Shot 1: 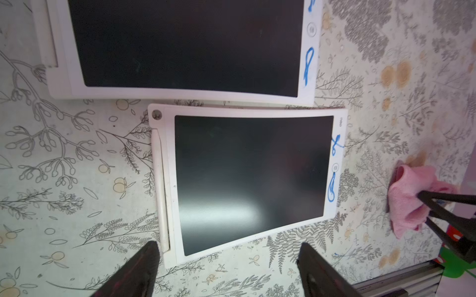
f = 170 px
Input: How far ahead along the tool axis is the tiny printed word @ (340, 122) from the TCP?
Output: Approx. 0.162 m.
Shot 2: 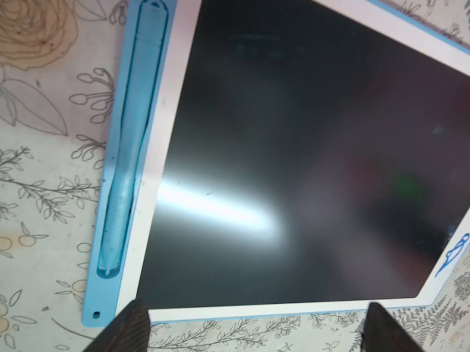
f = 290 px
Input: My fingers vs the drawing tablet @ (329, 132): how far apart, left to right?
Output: From here, 0.036 m to the right.
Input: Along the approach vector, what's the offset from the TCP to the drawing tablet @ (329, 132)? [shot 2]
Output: Estimated 0.082 m.
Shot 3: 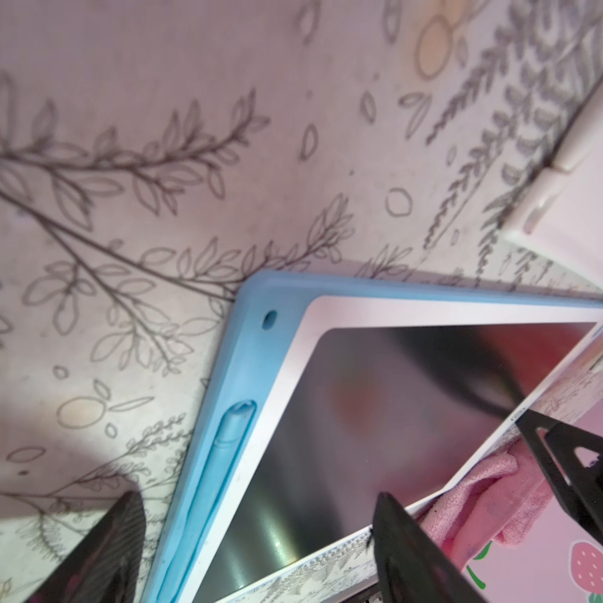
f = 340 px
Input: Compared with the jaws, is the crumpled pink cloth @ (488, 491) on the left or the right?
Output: Pretty sure it's right.
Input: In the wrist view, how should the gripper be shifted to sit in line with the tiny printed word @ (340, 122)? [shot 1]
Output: 0.149 m to the right and 0.019 m up, then it's aligned.
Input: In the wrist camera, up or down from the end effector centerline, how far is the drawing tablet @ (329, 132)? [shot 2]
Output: 0.023 m up relative to the gripper axis.
